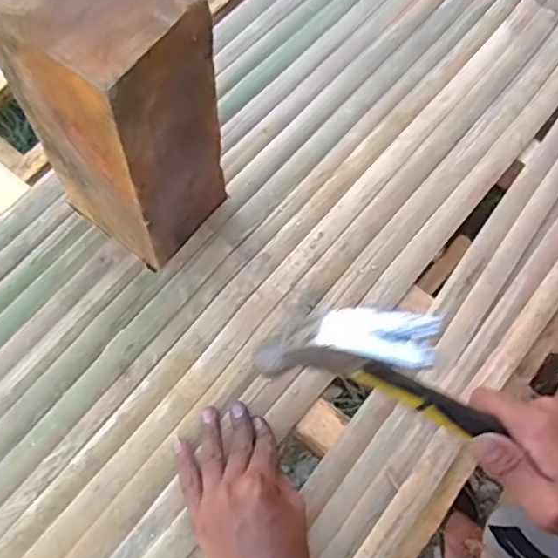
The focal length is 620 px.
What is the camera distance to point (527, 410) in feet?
1.293

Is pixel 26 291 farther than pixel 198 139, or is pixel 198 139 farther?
pixel 26 291

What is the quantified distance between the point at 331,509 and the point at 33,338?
293 millimetres

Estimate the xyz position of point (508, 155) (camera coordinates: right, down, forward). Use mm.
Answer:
(236, -126, 646)

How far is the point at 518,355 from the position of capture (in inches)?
21.29

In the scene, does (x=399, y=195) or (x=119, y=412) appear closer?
(x=119, y=412)

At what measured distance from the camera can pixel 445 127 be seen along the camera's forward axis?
0.656 meters

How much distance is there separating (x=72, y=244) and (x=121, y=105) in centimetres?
23.6

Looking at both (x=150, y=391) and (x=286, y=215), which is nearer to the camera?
(x=150, y=391)

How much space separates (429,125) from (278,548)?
1.455ft

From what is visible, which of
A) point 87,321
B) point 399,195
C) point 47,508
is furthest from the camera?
point 399,195

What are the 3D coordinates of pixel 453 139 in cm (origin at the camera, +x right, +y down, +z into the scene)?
(18.1, -14.4, 65.3)

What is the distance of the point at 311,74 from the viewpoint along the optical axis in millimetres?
680

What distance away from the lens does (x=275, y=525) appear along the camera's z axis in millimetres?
432

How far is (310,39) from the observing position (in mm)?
699

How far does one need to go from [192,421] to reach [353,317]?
254mm

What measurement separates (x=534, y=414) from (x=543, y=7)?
549 mm

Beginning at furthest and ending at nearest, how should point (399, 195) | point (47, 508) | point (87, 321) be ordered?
point (399, 195), point (87, 321), point (47, 508)

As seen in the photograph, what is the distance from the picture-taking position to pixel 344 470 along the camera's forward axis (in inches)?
19.76

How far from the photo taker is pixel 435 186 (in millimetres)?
631

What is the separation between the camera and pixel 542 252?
23.20 inches

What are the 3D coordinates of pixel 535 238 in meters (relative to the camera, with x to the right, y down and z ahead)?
(0.244, -0.038, 0.597)

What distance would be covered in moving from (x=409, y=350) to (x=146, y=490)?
0.294 meters
